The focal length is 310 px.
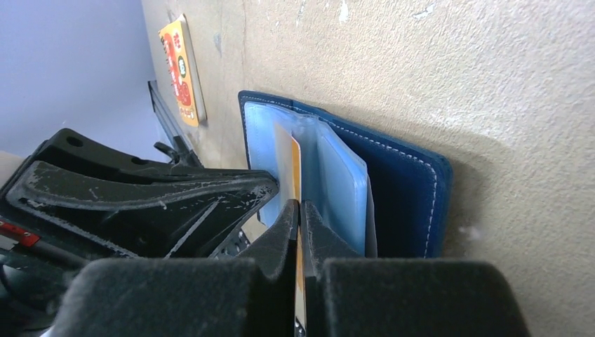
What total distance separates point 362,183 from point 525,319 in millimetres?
63

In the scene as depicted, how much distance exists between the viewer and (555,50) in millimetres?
66

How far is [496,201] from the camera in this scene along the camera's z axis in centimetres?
8.6

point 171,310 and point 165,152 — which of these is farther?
point 165,152

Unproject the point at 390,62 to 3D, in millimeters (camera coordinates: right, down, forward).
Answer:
(30, -38, 105)

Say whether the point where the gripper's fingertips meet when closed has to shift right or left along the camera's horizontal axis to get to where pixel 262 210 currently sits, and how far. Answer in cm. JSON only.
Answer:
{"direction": "left", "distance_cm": 2.8}

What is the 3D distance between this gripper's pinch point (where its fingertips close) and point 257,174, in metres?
0.047

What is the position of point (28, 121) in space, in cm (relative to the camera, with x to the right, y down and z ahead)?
(-46.8, -8.8, 51.3)

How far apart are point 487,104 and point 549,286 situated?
51 millimetres

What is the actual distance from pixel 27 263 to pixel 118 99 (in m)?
0.523

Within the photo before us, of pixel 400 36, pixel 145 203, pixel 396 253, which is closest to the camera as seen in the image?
pixel 400 36

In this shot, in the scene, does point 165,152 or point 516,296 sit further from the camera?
point 165,152

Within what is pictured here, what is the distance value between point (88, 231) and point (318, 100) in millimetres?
128

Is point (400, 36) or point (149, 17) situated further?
point (149, 17)

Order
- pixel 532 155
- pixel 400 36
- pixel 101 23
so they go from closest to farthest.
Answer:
pixel 532 155
pixel 400 36
pixel 101 23

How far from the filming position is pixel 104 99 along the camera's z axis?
558mm

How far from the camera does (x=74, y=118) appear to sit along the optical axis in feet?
1.799

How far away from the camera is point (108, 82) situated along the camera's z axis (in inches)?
21.47

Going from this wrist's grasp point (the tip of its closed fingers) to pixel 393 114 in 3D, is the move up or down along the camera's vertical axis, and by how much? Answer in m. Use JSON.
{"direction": "up", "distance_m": 0.036}

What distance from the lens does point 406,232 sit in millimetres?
113

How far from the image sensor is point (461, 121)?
0.089 m

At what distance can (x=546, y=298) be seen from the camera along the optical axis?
0.267 ft

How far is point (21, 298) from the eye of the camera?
159mm

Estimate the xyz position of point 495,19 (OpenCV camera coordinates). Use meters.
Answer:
(0.047, -0.038, 0.074)

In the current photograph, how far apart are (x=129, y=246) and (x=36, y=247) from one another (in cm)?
3.8

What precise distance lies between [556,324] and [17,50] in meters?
0.666

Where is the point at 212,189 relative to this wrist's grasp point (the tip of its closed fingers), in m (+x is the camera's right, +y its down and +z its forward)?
(-0.049, -0.006, 0.020)
